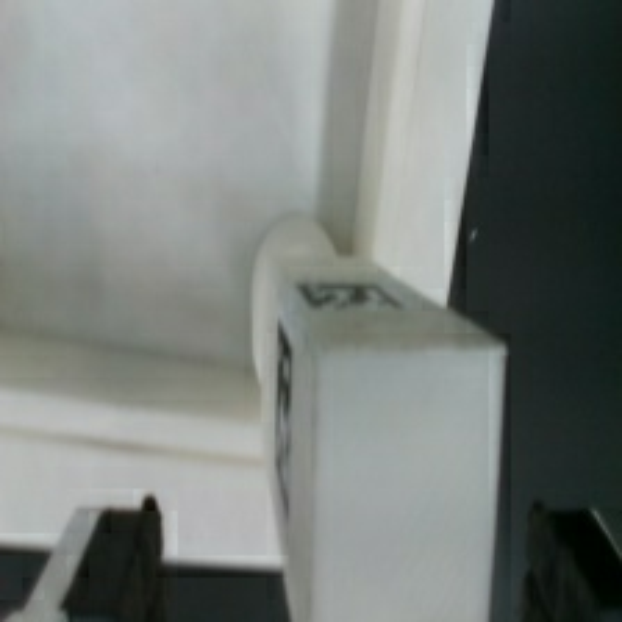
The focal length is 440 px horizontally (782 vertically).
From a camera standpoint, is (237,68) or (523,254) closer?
(237,68)

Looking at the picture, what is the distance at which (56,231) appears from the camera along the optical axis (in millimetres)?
145

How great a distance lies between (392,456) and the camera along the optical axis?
0.214 feet

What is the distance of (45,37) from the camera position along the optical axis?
136mm

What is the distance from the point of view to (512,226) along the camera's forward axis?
17.3cm

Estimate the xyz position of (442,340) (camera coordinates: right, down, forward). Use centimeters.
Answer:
(2.0, 0.3, 6.8)

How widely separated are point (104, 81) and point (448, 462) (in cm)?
12.6

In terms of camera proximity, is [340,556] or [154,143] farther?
[154,143]

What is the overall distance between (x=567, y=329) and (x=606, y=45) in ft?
0.210

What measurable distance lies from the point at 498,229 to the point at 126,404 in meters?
0.139

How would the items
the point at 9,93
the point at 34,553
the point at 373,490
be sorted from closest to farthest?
the point at 373,490, the point at 9,93, the point at 34,553

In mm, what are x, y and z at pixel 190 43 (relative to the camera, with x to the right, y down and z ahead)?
(-40, -48, 142)

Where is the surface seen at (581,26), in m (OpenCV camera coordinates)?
(0.099, -0.058, 0.163)

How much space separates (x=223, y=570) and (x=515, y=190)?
0.472ft

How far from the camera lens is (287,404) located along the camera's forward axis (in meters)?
0.087

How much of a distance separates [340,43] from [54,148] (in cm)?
9.5

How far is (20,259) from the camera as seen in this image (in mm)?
145

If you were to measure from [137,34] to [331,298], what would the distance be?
91 millimetres

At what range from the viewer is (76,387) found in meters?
0.133

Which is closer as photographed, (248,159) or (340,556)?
(340,556)

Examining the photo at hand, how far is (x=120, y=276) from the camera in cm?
15.1

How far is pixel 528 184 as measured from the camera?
17.1 cm

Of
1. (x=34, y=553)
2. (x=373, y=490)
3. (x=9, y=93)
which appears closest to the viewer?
(x=373, y=490)
